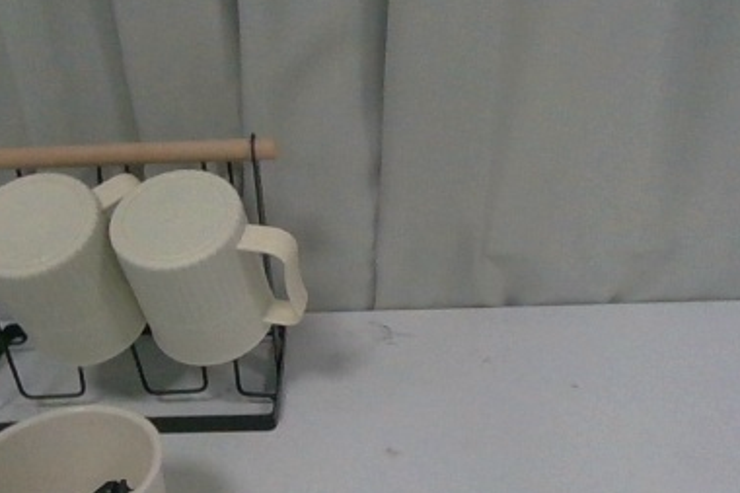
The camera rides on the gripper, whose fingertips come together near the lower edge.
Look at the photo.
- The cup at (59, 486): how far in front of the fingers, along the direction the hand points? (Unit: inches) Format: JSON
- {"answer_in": 9}
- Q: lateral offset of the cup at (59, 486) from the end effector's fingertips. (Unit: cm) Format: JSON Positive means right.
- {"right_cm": -17}
